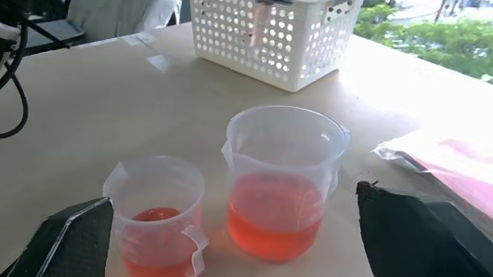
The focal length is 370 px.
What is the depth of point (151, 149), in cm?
44.8
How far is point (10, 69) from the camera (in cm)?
30.4
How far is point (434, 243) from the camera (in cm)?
6.8
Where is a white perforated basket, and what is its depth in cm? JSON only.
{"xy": [285, 46], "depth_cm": 50.3}
